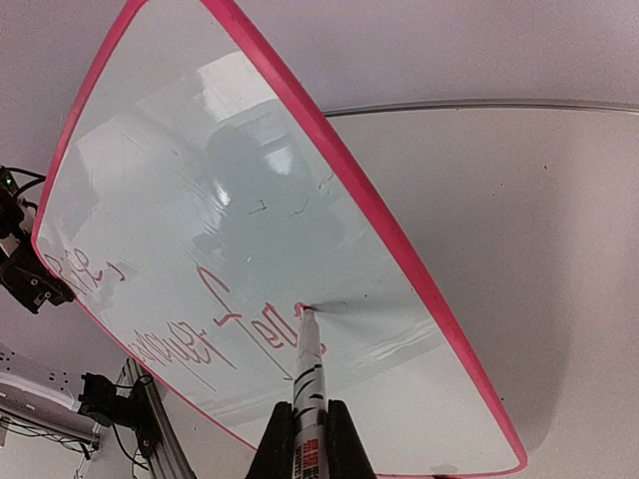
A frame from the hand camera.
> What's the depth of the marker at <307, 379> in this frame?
Approx. 9.9 centimeters.
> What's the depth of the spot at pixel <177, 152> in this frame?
Approx. 11.4 centimeters.
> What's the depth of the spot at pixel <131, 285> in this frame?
Approx. 18.9 centimeters.
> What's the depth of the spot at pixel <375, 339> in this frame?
Approx. 14.1 centimeters.
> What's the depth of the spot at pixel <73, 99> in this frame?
Approx. 56.2 centimeters.
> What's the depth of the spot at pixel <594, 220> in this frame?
Approx. 25.9 centimeters.
